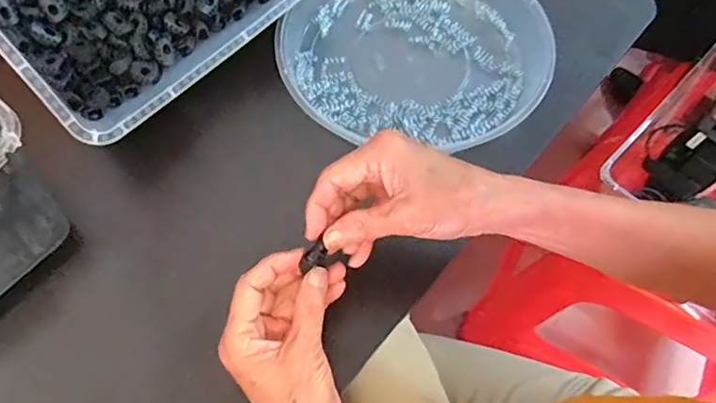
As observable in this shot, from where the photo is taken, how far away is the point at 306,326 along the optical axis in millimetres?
330

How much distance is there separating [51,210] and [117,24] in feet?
0.498

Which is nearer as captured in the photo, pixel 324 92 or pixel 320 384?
pixel 320 384

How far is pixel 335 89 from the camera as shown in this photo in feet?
1.542

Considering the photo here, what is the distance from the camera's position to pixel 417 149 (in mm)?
320

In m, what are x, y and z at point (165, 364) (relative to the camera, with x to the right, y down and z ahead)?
(-0.171, 0.144, 0.478)

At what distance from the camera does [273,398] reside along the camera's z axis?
0.317 m

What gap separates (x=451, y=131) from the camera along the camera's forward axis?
456 mm

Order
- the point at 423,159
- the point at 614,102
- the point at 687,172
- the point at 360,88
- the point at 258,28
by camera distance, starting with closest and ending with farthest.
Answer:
the point at 423,159, the point at 258,28, the point at 360,88, the point at 687,172, the point at 614,102

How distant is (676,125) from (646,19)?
36.0cm

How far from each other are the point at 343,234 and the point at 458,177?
77mm

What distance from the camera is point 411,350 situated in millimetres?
537

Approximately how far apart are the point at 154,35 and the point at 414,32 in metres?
0.235

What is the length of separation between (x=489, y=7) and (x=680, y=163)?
16.03 inches

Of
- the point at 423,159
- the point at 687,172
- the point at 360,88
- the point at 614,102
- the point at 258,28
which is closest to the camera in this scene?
the point at 423,159

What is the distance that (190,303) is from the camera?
0.492 m

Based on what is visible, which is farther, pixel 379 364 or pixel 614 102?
pixel 614 102

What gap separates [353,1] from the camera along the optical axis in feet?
1.697

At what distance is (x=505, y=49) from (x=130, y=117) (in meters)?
0.339

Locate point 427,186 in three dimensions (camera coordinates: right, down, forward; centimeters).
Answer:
(4.0, -0.9, 31.1)

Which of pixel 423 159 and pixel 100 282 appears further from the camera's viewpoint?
pixel 100 282

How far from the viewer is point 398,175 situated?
31.6cm

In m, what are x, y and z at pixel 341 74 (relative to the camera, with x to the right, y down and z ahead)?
(-0.016, -0.116, 0.478)
